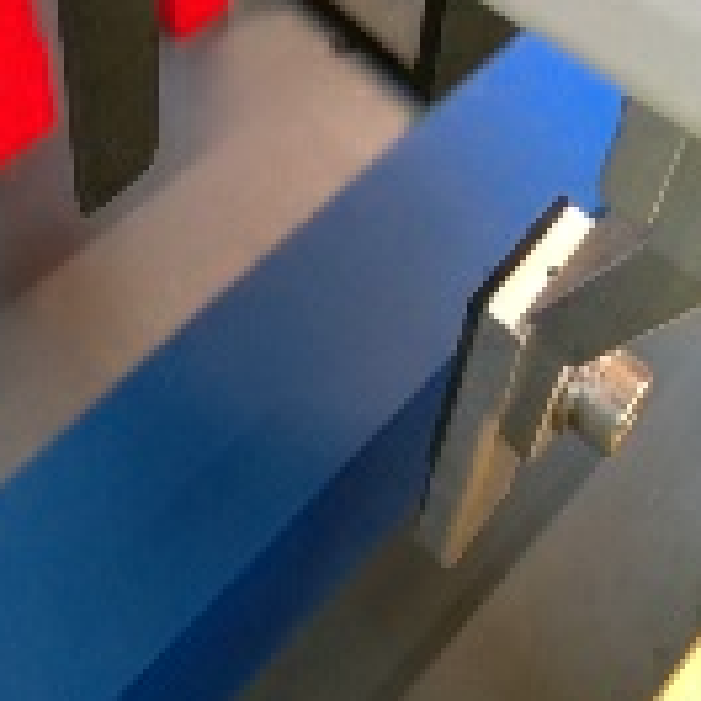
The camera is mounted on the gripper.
farther from camera: the surface at 687,337 or the surface at 114,682?
The surface at 687,337.
Which of the two, the surface at 422,50 or the surface at 161,491, is further from the camera?
The surface at 422,50.
what is distance of the surface at 528,523 to the camera
Answer in inches.
Roughly 7.3 inches.
For the log: distance between the surface at 528,523 and the surface at 161,491, in inches?
Roughly 3.3 inches.
depth of the surface at 87,501
Answer in inches.
Roughly 5.3 inches.
So how far is the surface at 114,682 from the surface at 682,693, in inches?
Roughly 3.1 inches.
